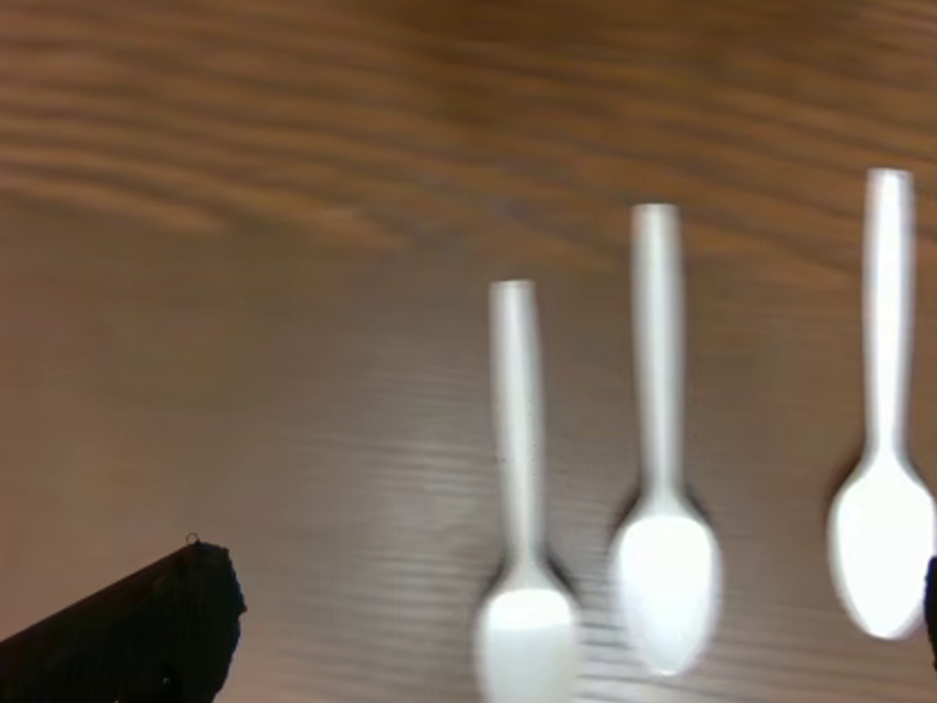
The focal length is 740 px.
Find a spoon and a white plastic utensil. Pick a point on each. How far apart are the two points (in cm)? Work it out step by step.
Spoon: at (883, 529), depth ≈ 27.0 cm
White plastic utensil: at (527, 656), depth ≈ 26.9 cm
Difference in the image plane ≈ 13.9 cm
Depth difference = 27.0 - 26.9 = 0.1 cm
Total distance = sqrt(difference in the image plane^2 + depth difference^2) = sqrt(13.9^2 + 0.1^2) = 13.9 cm
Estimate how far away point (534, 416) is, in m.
0.266
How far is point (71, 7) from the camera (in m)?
0.239
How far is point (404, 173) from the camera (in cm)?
25.2
